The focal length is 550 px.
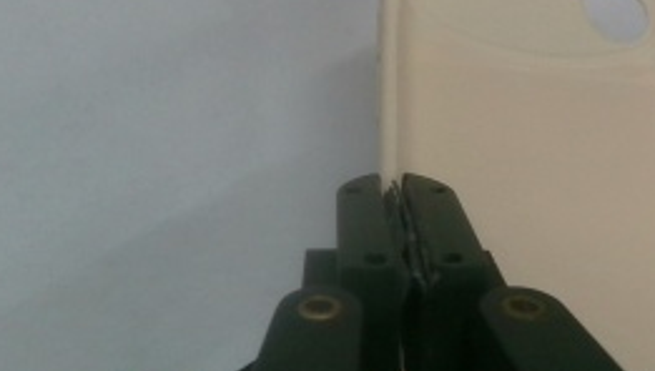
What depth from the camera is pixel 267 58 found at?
0.578 feet

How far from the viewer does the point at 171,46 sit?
17.3cm

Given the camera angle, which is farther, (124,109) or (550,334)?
(124,109)

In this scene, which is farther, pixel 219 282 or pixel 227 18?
pixel 227 18

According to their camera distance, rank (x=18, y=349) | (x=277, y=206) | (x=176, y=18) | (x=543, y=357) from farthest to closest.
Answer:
(x=176, y=18) > (x=277, y=206) > (x=18, y=349) > (x=543, y=357)

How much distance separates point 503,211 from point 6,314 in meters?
0.128

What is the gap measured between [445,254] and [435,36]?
0.106 meters

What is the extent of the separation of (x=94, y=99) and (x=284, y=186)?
0.202 ft

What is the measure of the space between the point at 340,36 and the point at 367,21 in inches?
0.50

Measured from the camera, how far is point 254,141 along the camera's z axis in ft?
0.531

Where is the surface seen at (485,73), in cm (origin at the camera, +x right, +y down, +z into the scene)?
(4.8, -3.4, 16.5)

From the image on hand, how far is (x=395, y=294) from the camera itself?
7.8cm

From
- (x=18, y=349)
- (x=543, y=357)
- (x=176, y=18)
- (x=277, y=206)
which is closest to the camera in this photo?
(x=543, y=357)

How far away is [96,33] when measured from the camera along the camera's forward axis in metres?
0.171

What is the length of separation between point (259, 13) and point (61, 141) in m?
0.075

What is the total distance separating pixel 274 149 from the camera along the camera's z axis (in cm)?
16.2

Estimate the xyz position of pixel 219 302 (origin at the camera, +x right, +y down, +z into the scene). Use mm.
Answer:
(-27, 30, 140)

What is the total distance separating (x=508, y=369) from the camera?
0.061 metres

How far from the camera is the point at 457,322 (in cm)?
7.6

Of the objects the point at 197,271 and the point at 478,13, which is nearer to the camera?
the point at 197,271

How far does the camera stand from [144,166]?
0.153m

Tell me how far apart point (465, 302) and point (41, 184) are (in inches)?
4.75

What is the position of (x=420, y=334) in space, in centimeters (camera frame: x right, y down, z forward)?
(1.4, 2.2, 7.9)
